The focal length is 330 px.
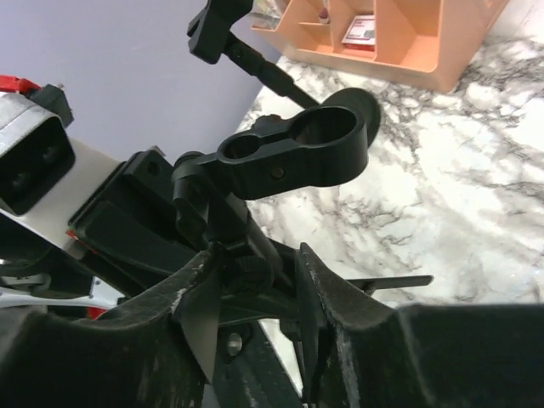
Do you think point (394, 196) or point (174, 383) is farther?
point (394, 196)

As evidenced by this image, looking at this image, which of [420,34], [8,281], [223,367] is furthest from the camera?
[223,367]

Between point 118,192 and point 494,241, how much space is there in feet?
0.952

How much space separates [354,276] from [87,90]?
51.6 centimetres

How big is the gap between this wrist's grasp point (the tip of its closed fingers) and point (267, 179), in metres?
0.040

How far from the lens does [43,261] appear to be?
0.263 meters

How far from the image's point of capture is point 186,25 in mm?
563

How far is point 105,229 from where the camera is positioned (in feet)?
0.532

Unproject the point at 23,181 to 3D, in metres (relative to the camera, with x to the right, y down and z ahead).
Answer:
(-0.113, -0.011, 0.148)

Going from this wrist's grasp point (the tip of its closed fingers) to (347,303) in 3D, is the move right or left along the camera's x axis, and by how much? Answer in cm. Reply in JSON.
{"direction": "right", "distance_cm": 2.3}

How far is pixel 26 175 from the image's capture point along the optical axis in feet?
0.488

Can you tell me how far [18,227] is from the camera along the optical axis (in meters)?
0.205

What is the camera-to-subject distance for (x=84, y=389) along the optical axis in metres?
0.043

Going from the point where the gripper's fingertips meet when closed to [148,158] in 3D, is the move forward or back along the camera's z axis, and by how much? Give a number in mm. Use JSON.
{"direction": "forward", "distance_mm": 34}

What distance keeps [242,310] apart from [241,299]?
1.3cm

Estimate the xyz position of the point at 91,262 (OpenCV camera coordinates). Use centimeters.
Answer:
(-9.7, 3.0, 17.5)

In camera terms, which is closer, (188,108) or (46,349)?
(46,349)

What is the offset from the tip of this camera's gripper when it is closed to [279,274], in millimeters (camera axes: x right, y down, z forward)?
(8, 16, 23)

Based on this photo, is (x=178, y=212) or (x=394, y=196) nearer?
(x=178, y=212)

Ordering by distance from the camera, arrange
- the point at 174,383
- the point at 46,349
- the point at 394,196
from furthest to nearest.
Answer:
the point at 394,196, the point at 174,383, the point at 46,349

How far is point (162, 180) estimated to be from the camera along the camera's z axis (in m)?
0.185

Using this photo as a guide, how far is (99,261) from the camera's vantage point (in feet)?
0.581

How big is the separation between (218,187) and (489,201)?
26.5 centimetres

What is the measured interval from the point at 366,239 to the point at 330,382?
12.63 inches

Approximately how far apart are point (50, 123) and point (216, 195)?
0.084 m

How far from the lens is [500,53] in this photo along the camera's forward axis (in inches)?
12.63

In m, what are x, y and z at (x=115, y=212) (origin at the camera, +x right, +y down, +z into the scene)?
(-0.080, 0.003, 0.166)
